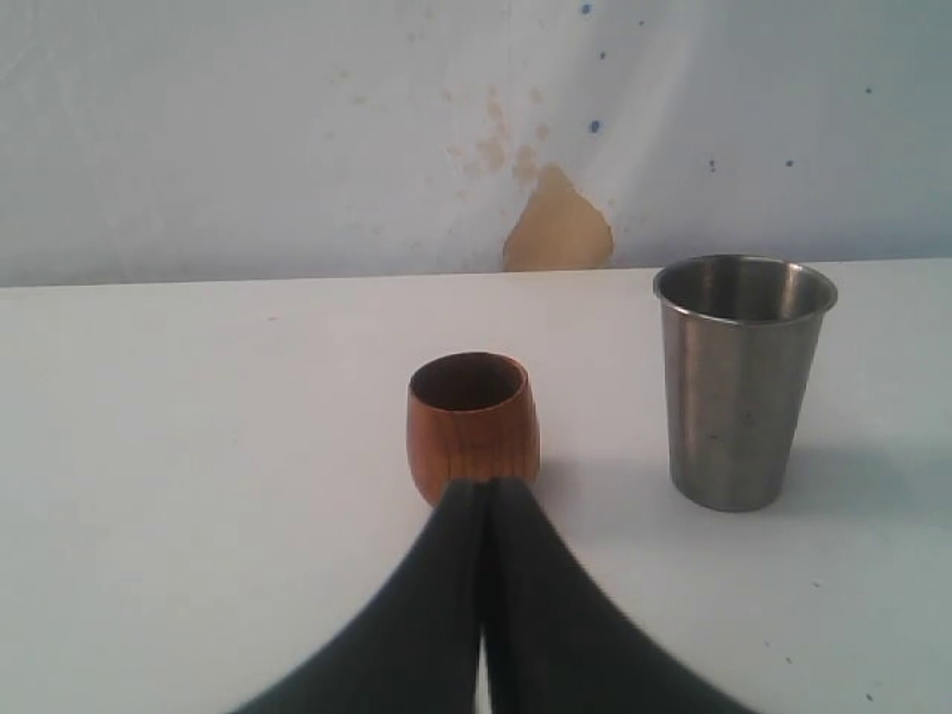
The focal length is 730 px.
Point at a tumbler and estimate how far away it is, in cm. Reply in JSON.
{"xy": [740, 380], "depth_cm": 35.7}
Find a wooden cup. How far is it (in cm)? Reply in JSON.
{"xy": [469, 424], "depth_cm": 38.3}
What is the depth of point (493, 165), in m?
0.75
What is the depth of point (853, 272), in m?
0.71
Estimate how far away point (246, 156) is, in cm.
76.4
